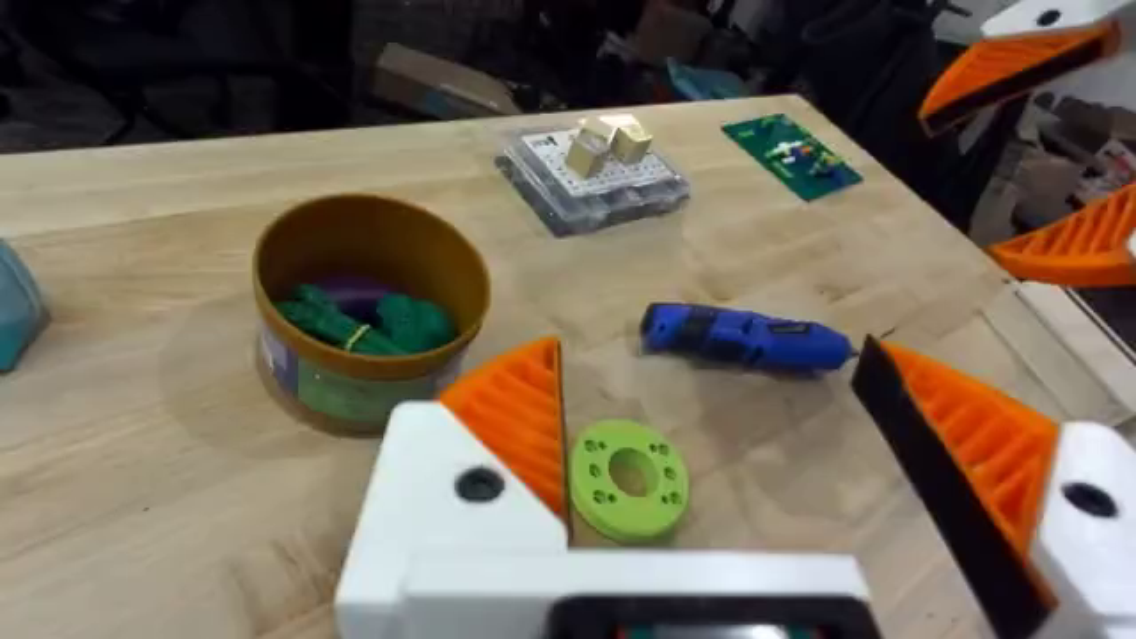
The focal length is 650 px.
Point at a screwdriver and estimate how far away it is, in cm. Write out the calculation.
Pixel: (755, 339)
Edges: (744, 364), (752, 313)
Apparent size = √((752 - 744)² + (364 - 313)²) = 52 px
Real size ≈ 4.8 cm
Depth = focal length · real size / apparent size = 650 · 4.8 / 52 = 60.0 cm
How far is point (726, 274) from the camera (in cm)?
72.5
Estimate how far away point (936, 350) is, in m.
0.733
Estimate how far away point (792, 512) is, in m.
0.509
